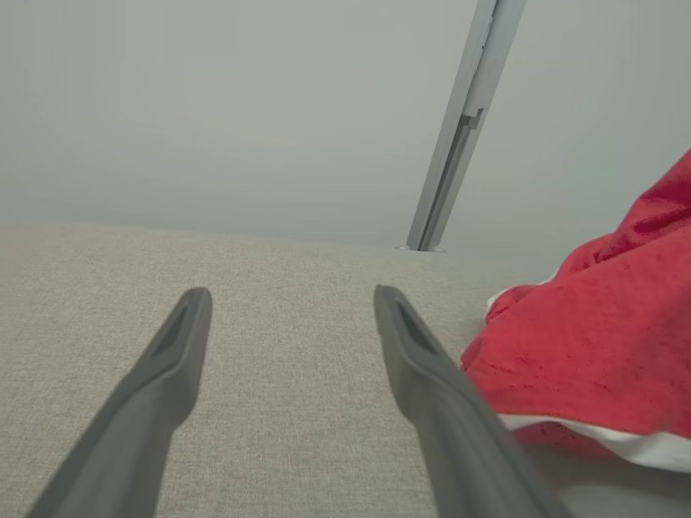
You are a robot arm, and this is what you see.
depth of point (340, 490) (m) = 0.201
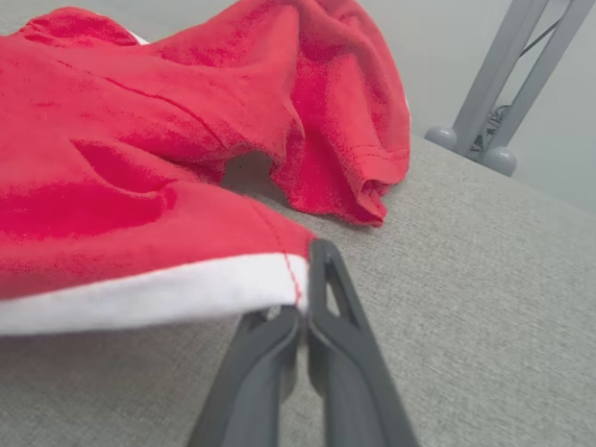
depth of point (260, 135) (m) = 0.178
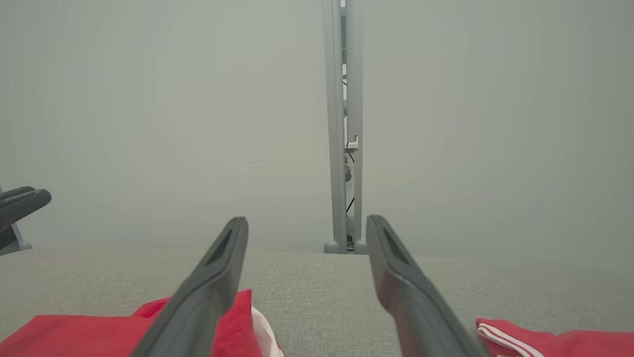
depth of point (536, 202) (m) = 0.651
